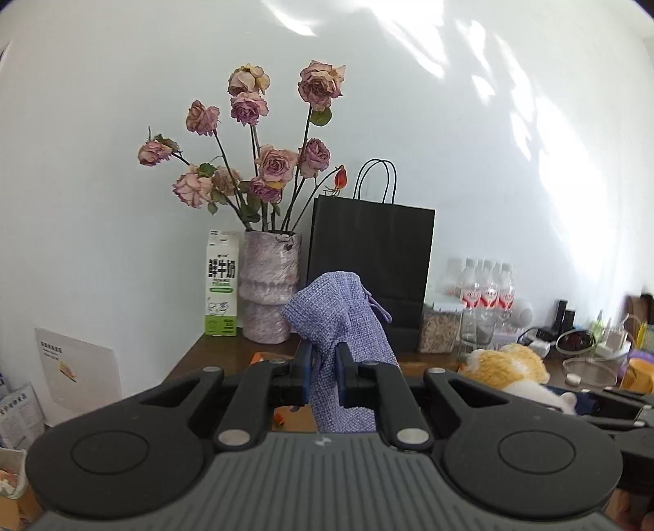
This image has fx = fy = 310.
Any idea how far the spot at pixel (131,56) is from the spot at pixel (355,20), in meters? 0.674 m.
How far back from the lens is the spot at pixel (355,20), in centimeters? 62.6 cm.
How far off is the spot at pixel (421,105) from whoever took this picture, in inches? 26.7 in.
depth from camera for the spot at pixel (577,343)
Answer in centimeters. 69.9 cm.
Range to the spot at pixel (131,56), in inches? 23.8 in.
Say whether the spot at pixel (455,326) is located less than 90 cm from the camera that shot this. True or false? True.
